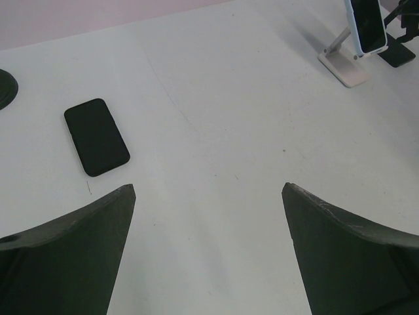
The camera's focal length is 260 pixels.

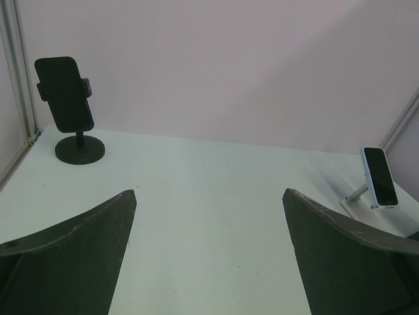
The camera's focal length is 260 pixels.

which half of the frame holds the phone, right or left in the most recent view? right
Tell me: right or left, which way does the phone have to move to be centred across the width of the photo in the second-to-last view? right
